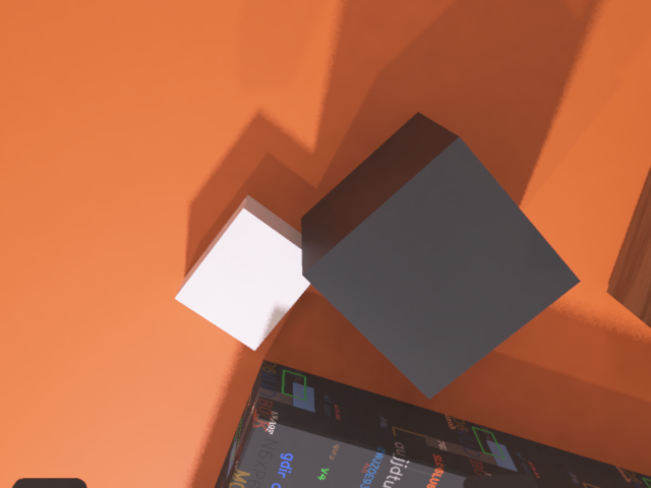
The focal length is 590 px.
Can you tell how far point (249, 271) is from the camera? About 6.5 in.
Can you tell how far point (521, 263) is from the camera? About 5.3 in.
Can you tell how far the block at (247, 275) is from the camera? About 6.5 in.
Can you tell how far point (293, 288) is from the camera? About 6.6 in.
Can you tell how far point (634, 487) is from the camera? About 7.9 in.
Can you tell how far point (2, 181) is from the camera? About 6.6 in.
